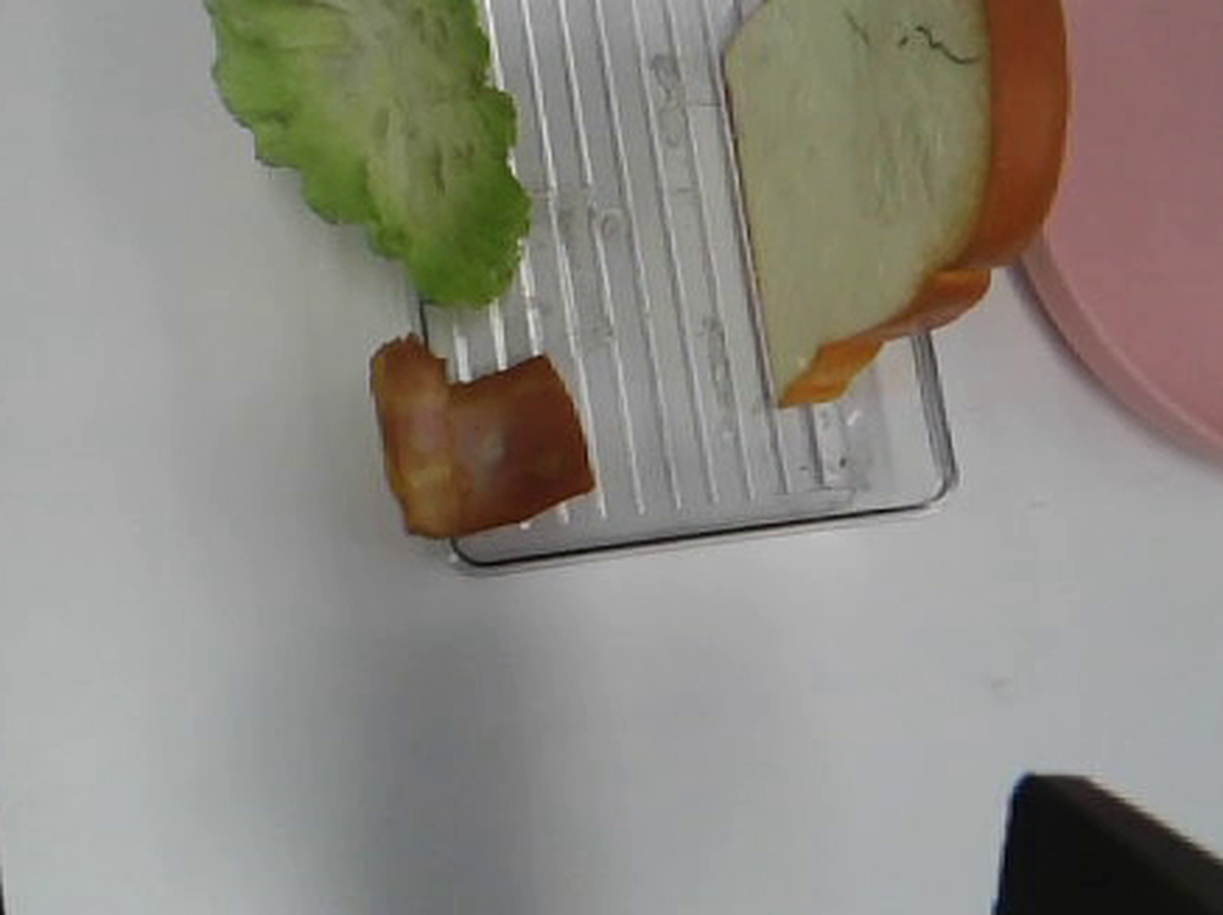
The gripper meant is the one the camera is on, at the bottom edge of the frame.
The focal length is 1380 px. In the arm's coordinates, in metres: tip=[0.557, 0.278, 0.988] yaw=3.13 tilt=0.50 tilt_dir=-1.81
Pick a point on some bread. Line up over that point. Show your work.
Bread: at (899, 85)
Spot straight below the gripper: (350, 754)
Offset right in the image ≈ 0.114 m
Offset up in the image ≈ 0.154 m
Image right, in the arm's axes = (cos(yaw), sin(yaw)) = (cos(3.13), sin(3.13)) = (-1.000, 0.012)
Image up, in the arm's axes = (-sin(yaw), cos(yaw)) = (-0.012, -1.000)
Move = offset right × image right + offset up × image up = 0.114 × (-1.000, 0.012) + 0.154 × (-0.012, -1.000) = (-0.116, -0.153) m
Target = tip + move = (0.557, 0.278) + (-0.116, -0.153) = (0.441, 0.125) m
Length of the move = √((-0.116)² + (-0.153)²) = 0.192 m
Lined up to begin with (within 0.02 m)? 0.192 ≥ 0.02, so no
